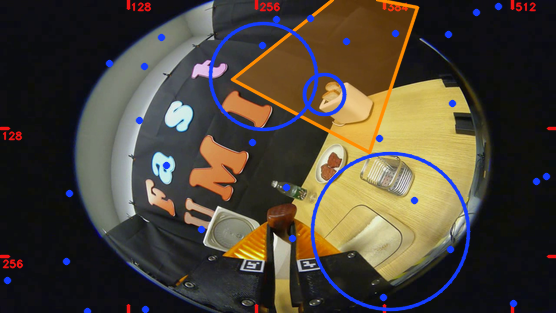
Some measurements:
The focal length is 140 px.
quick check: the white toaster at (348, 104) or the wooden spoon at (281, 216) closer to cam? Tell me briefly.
Closer: the wooden spoon
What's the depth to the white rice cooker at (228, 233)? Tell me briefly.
49.9 centimeters.
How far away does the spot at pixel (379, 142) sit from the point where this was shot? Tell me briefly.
Looks like 36.6 centimeters.
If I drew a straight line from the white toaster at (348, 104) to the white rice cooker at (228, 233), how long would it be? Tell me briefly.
approx 76.4 centimeters
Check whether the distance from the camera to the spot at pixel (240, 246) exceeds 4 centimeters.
Yes
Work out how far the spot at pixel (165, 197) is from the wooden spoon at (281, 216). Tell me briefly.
Just about 111.9 centimeters.
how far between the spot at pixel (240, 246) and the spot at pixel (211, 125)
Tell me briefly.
roughly 80.7 centimeters
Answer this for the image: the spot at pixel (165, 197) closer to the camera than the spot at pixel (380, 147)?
No
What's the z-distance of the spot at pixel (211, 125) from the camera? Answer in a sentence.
I'd say 73.6 centimeters.
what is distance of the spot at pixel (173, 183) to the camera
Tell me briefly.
Somewhere near 75.4 centimeters.
